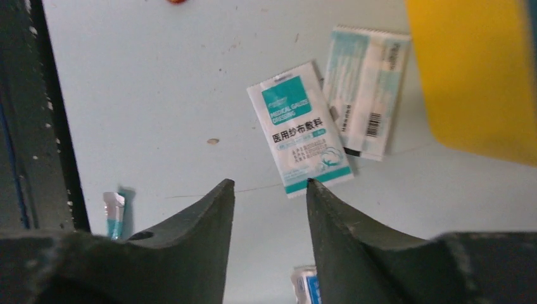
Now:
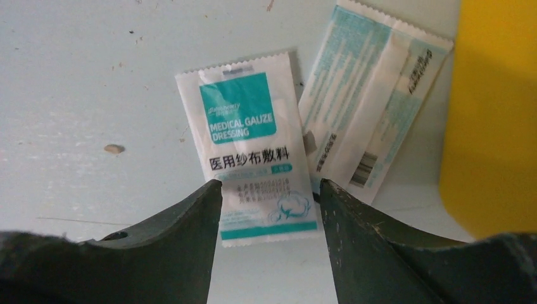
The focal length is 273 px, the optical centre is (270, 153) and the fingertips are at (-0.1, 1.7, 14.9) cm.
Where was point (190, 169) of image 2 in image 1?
[261, 145]
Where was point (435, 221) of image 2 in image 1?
[437, 153]
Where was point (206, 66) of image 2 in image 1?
[264, 79]
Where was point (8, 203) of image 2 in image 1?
[148, 190]
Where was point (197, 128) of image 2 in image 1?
[262, 118]
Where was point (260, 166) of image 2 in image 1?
[305, 134]
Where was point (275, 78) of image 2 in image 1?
[306, 77]
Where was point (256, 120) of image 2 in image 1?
[298, 104]
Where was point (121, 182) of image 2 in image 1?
[218, 163]
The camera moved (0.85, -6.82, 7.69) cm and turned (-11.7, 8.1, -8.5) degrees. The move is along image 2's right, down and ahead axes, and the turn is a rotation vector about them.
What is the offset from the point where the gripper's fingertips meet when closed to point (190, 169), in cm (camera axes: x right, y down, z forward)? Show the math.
Same point in image 1: (261, 145)
Lens distortion: small
Corrected for the turn = (261, 145) rotated by (11.7, -8.1, 8.5) degrees = (227, 83)
Shift in y = 83 - 169 = -86 px
Pixels from centre = 83 - 153 = -70 px
Depth = (focal length * move down - pixels from centre * move ahead) / shift = (273 * (-6.82) - (-70) * 7.69) / (-86) = (-1861.86 - (-538.3)) / (-86) = -1323.56 / (-86) = 15.4 cm
Right of the camera = (x - centre x) * depth / focal length = (190 - 270) * 15.4 / 273 = -4.5 cm
Down from the camera = (y - centre y) * depth / focal length = (169 - 153) * 15.4 / 273 = 0.9 cm
From the fingertips = (right, down, depth) - fingertips = (-4.5, 0.9, 15.4) - (-0.1, 1.7, 14.9) = (-4.4, -0.8, 0.5) cm
Between the fingers? maybe
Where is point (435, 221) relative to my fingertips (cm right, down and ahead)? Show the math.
Same point in image 1: (437, 153)
Lens distortion: small
Corrected for the turn = (437, 153) rotated by (11.7, -8.1, 8.5) degrees = (392, 119)
Shift in y = 119 - 221 = -102 px
Pixels from centre = 119 - 153 = -34 px
Depth = (focal length * move down - pixels from centre * move ahead) / shift = (273 * (-6.82) - (-34) * 7.69) / (-102) = (-1861.86 - (-261.46)) / (-102) = -1600.4 / (-102) = 15.7 cm
Right of the camera = (x - centre x) * depth / focal length = (435 - 270) * 15.7 / 273 = 9.5 cm
Down from the camera = (y - centre y) * depth / focal length = (221 - 153) * 15.7 / 273 = 3.9 cm
From the fingertips = (right, down, depth) - fingertips = (9.5, 3.9, 15.7) - (-0.1, 1.7, 14.9) = (9.6, 2.2, 0.8) cm
Between the fingers? no
